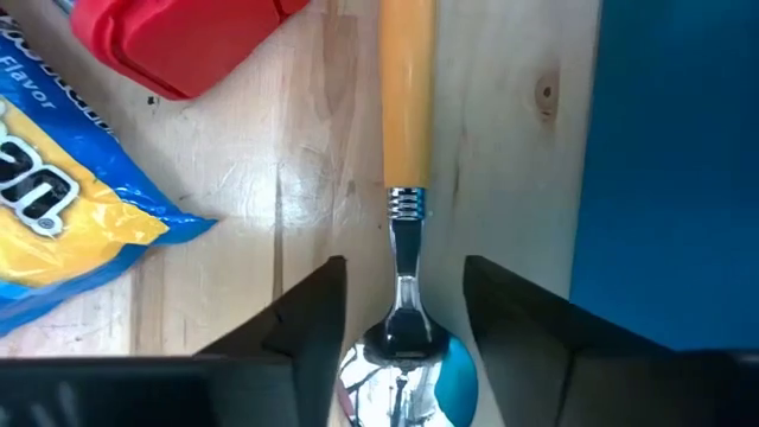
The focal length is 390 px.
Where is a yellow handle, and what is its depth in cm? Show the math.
Position in the image: (407, 31)
Edges: (382, 92), (432, 94)
Size in pixels = √((432 − 382)² + (94 − 92)²) = 50 px
True size ≈ 1.2 cm
Distance from the camera = focal length × true size ÷ size in pixels = 390 × 1.2 ÷ 50 = 9.4 cm
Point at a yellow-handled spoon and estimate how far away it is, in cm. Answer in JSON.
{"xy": [407, 386], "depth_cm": 9.2}
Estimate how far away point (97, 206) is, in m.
0.082
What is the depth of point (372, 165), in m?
0.109
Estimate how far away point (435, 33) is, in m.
0.097
